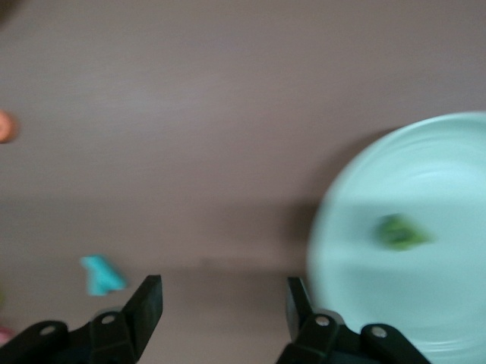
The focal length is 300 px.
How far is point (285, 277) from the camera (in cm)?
23.4
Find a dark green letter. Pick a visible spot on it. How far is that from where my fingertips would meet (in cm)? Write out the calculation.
Where the fingertips would meet: pixel (225, 290), depth ≈ 16.4 cm
Dark green letter: pixel (400, 232), depth ≈ 22.0 cm
Forward = object depth − fingertip depth = 22.0 − 16.4 = 5.6 cm
Right of the fingertips ≈ 12.8 cm
Down from the fingertips ≈ -2.3 cm
Total distance = √(forward² + right² + down²) = √(5.6² + 12.8² + (-2.3)²) = 14.2 cm
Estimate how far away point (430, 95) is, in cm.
21.9
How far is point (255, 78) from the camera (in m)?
0.223
